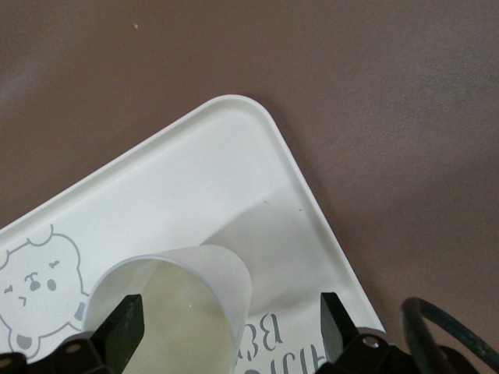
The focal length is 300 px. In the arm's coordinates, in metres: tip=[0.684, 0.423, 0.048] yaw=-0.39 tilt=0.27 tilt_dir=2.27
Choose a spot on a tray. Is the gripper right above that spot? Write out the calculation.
Tray: pixel (233, 156)
Where the gripper would land: (231, 298)
Error right in the image ≈ -0.011 m
Error up in the image ≈ 0.083 m
Image right, in the arm's axes = (cos(yaw), sin(yaw)) = (cos(-0.39), sin(-0.39)) = (0.925, -0.380)
Image up, in the arm's axes = (-sin(yaw), cos(yaw)) = (0.380, 0.925)
Move = error right * image right + error up * image up = -0.011 * (0.925, -0.380) + 0.083 * (0.380, 0.925) = (0.021, 0.081) m
New position = tip + move = (0.684, 0.423) + (0.021, 0.081) = (0.705, 0.504) m
Length of the move = sqrt(0.021^2 + 0.081^2) = 0.084 m
Lined up (within 0.02 m)? 0.084 >= 0.02, so no
